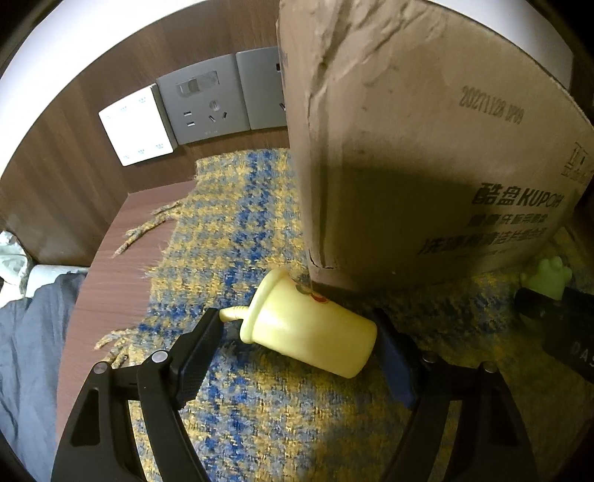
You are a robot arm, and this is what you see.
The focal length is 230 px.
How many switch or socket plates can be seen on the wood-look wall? Three
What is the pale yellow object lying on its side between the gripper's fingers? It looks like a small toy cup with a lid and a straw.
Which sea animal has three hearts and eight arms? An octopus
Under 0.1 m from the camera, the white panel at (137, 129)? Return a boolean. false
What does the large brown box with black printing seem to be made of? Cardboard
